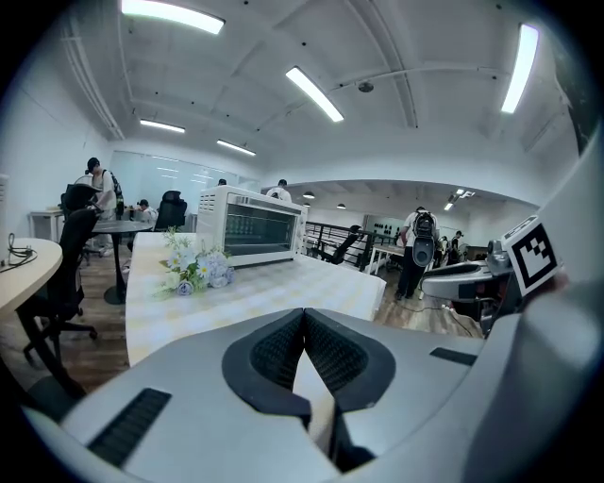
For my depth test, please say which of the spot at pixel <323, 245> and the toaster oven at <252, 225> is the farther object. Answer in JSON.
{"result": "spot at pixel <323, 245>"}
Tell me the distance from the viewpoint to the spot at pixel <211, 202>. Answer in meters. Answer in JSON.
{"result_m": 0.43}
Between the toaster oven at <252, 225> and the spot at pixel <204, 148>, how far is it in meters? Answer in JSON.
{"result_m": 5.66}
